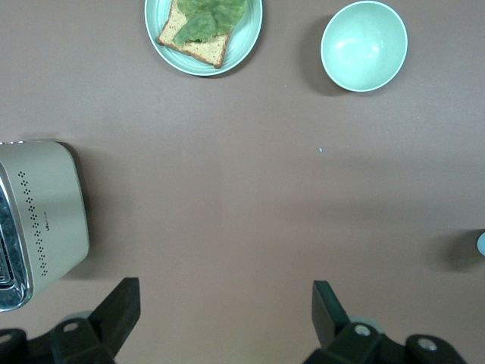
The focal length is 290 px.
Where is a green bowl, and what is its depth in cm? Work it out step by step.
Location: (364, 39)
Endpoints: (320, 46), (407, 46)
Apparent span = 407 − 320 = 87 px
True span ≈ 13.4 cm
Distance = focal length × true span / apparent span = 290 × 13.4 / 87 = 44.7 cm
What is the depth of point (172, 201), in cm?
57.7
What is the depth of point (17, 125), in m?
0.559
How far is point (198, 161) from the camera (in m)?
0.559
